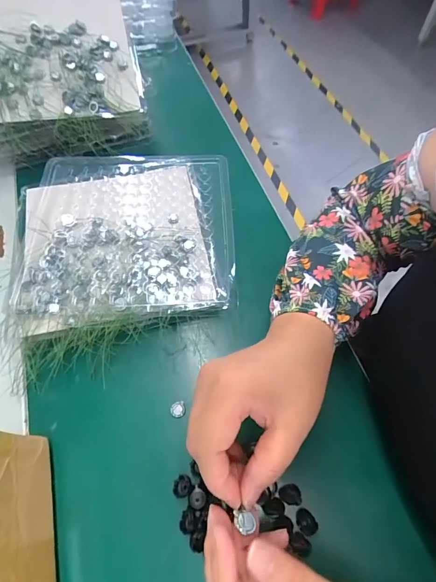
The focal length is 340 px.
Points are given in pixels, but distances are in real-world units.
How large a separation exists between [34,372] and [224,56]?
2.441 metres

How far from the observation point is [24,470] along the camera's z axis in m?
0.243

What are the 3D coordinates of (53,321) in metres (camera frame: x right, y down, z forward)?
(-0.156, 0.029, 0.322)

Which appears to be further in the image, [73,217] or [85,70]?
[85,70]

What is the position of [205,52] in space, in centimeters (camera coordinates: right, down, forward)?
(-7.8, -150.2, 213.1)

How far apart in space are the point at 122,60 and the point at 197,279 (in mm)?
320

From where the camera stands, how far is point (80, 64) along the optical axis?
1.365 ft

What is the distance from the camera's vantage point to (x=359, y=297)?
0.876 ft

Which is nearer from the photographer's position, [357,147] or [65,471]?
[65,471]

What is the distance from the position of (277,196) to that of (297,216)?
127mm

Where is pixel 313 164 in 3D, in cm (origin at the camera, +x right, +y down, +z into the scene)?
(44.3, -58.5, 156.7)

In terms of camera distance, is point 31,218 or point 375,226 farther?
point 31,218

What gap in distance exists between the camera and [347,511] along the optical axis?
292mm

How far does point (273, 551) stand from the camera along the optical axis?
16.8cm

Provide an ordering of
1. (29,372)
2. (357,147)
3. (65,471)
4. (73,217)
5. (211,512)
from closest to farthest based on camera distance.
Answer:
(211,512) → (65,471) → (29,372) → (73,217) → (357,147)

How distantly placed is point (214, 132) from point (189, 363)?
20.84 inches

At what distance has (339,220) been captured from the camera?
0.321 m

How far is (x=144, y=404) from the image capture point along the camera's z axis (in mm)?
301

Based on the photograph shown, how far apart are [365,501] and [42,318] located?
1.098ft

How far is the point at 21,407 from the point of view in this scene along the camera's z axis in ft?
0.986

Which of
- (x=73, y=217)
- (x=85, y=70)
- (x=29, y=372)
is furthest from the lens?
(x=85, y=70)

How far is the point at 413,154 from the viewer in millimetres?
266

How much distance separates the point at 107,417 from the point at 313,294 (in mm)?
205
